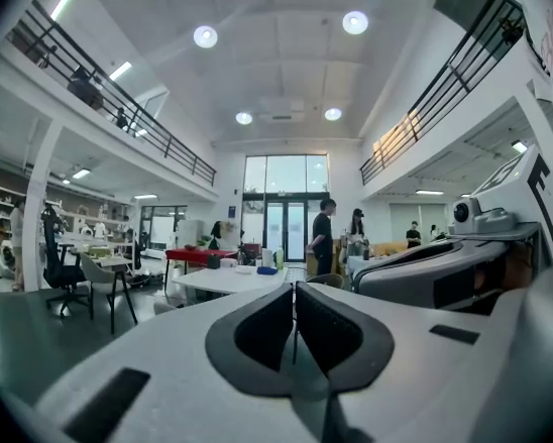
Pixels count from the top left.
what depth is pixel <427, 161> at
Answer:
Its depth is about 204.0cm.
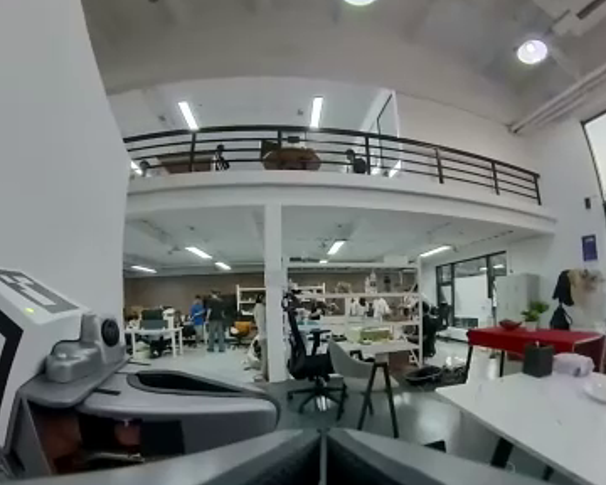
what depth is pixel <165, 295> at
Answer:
Its depth is about 659.4cm.
